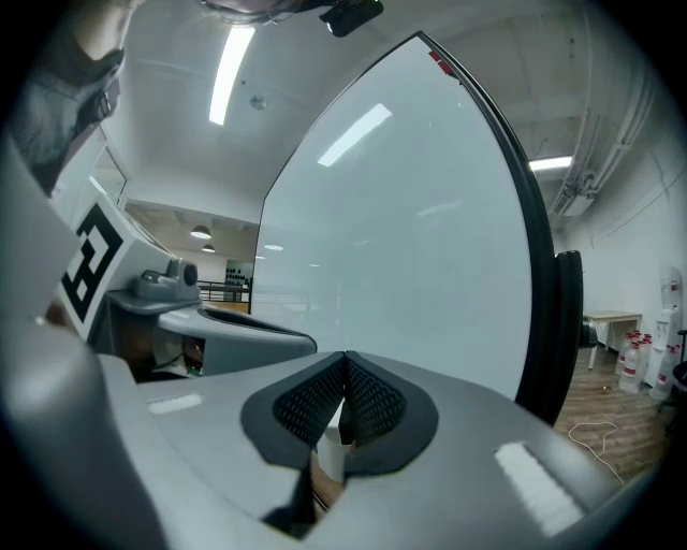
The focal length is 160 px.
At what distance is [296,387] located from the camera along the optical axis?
0.06 metres

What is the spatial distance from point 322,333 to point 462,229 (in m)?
0.27

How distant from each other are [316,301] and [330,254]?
0.10 metres

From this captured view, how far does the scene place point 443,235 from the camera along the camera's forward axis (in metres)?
0.14

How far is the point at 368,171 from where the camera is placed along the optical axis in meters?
0.23

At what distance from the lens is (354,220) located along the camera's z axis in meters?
0.25

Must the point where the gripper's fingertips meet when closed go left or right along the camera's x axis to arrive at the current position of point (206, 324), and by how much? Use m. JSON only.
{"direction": "left", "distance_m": 0.074}

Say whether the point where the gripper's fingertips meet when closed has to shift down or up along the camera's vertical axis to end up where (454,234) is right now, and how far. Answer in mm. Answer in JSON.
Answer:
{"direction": "up", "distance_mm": 90}

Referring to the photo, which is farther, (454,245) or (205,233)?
(205,233)

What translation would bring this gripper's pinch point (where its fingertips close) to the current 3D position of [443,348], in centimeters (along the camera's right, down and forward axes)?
(9.8, 1.3, 2.1)

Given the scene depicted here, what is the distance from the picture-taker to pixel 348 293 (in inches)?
9.81

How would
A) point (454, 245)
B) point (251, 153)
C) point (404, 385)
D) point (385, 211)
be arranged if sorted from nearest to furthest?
point (404, 385), point (454, 245), point (385, 211), point (251, 153)

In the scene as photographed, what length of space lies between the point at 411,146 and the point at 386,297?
0.20 m

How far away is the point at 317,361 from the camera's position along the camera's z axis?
8.6cm

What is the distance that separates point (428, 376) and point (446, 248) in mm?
113

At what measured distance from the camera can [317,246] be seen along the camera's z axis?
0.34m

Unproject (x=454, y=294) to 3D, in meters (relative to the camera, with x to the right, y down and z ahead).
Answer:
(0.096, 0.017, 0.126)

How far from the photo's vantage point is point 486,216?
104 mm

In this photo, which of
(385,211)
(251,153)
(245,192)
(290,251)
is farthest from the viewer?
(245,192)

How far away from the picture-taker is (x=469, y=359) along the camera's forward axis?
10.7 centimetres

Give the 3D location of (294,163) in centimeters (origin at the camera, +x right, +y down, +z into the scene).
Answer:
(-19.2, -43.0, 53.7)

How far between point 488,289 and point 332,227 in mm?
260

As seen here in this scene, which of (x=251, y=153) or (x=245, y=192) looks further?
(x=245, y=192)

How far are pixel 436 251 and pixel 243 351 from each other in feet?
0.57

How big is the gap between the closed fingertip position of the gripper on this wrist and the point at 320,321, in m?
0.21

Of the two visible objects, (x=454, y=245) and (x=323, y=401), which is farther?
(x=454, y=245)

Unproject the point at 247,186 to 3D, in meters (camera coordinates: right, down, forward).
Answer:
(-1.550, -1.427, 2.170)
